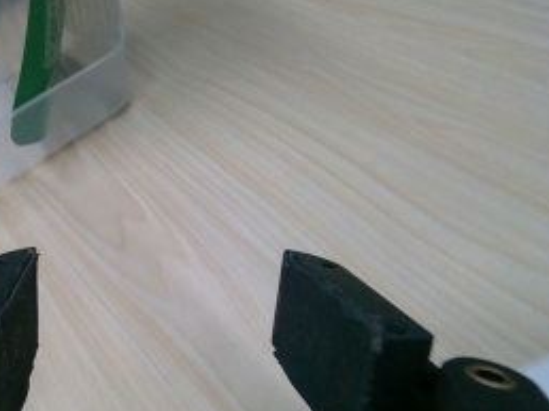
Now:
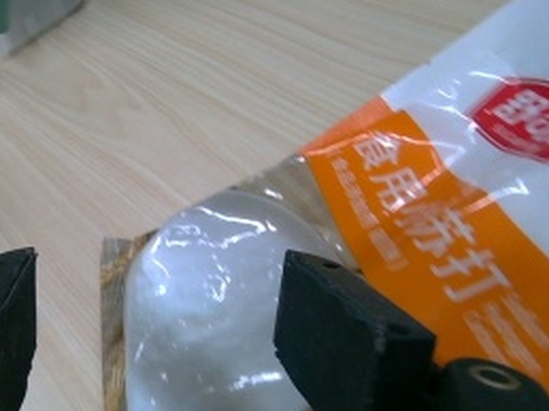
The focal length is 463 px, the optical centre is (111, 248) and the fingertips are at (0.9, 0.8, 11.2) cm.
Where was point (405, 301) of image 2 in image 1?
out of view
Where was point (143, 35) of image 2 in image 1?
[193, 159]
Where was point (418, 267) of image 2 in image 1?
out of view
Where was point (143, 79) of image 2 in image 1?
[191, 220]
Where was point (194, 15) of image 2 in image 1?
[248, 141]
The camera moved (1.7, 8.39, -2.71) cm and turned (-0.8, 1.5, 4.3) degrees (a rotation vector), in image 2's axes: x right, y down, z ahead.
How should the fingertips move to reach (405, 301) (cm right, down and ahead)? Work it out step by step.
Match in image 1: out of view, so can't triangulate
Depth ≈ 12.1 cm
Right of the camera = (x - centre x) × depth / focal length = (405 - 111) × 12.1 / 463 = 7.7 cm
Down from the camera = (y - centre y) × depth / focal length = (301 - 248) × 12.1 / 463 = 1.4 cm
From the fingertips = (right, down, depth) - fingertips = (7.7, 1.4, 12.1) - (0.9, 0.8, 11.2) = (6.8, 0.6, 0.9) cm
Between the fingers? no
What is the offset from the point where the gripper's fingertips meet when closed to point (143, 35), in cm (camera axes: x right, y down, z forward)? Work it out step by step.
Match in image 1: (193, 159)
Lens distortion: small
Corrected for the turn = (193, 159) rotated by (0.8, -1.5, -4.3) degrees = (174, 147)
Disparity in y = 147 - 35 = 112 px
Pixels from centre = 147 - 248 = -101 px
Depth = (focal length × move down - pixels from centre × move ahead) / disparity = (463 × 8.39 - (-101) × (-2.71)) / 112 = (3884.57 - 273.71) / 112 = 3610.86 / 112 = 32.2 cm
Right of the camera = (x - centre x) × depth / focal length = (143 - 111) × 32.2 / 463 = 2.2 cm
Down from the camera = (y - centre y) × depth / focal length = (35 - 248) × 32.2 / 463 = -14.8 cm
From the fingertips = (right, down, depth) - fingertips = (2.2, -14.8, 32.2) - (0.9, 0.8, 11.2) = (1.3, -15.6, 21.0) cm
Between the fingers? no
